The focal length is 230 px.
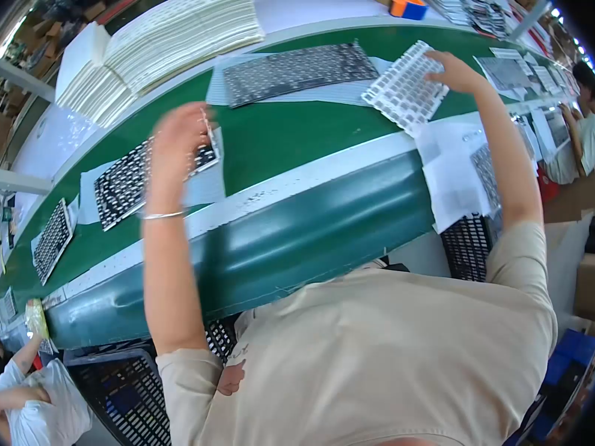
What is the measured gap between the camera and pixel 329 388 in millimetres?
161

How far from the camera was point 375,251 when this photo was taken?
0.363m

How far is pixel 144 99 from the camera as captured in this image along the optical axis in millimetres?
383

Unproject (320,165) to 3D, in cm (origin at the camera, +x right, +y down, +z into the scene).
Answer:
(4.0, -9.6, 37.2)

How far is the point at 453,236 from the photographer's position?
0.957 m

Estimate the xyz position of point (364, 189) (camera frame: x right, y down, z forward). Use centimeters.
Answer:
(11.9, -6.0, 39.1)

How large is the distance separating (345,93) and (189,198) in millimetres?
347

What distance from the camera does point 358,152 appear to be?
0.368m

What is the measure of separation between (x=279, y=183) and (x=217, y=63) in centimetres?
31.1

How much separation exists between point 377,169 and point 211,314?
396 millimetres

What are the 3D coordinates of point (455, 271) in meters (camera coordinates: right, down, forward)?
(0.879, 0.259, 1.014)

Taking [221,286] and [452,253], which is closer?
[221,286]

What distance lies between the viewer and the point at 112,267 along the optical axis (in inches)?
14.36

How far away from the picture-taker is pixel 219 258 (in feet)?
1.254

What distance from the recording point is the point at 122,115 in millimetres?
379

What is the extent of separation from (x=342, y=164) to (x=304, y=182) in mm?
72

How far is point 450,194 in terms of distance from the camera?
0.346 meters

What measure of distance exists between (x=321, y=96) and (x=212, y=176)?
247 mm

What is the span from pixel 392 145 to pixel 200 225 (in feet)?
1.199
